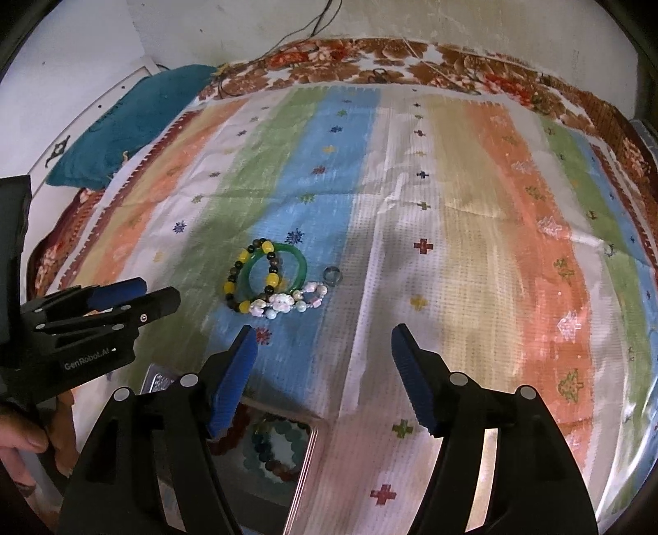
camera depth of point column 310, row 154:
362 mm.
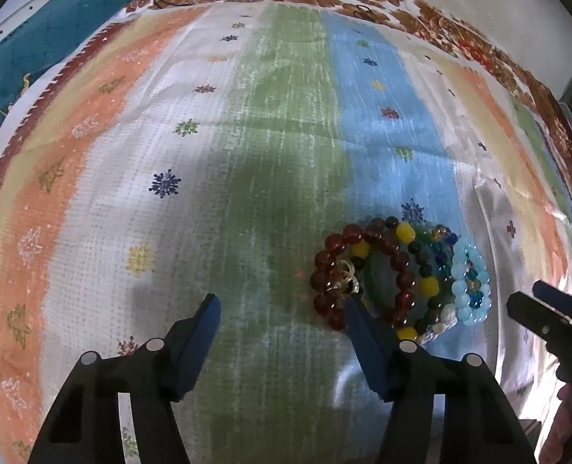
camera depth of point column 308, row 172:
175 mm.
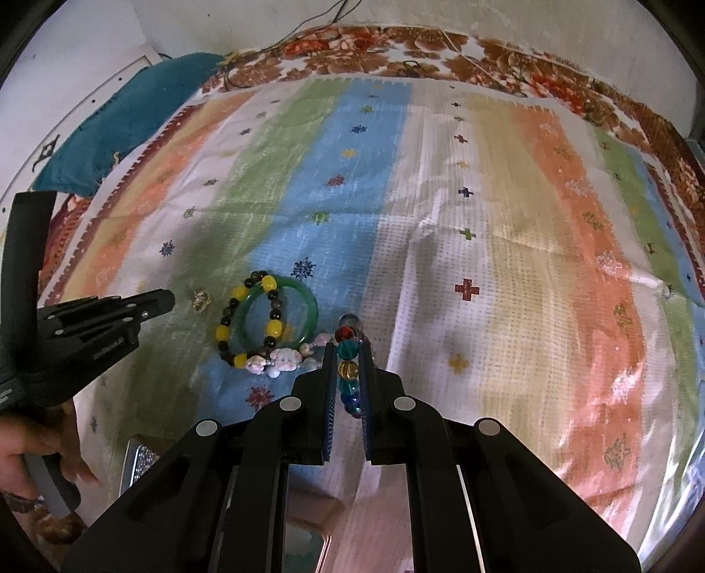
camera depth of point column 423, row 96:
378 mm.
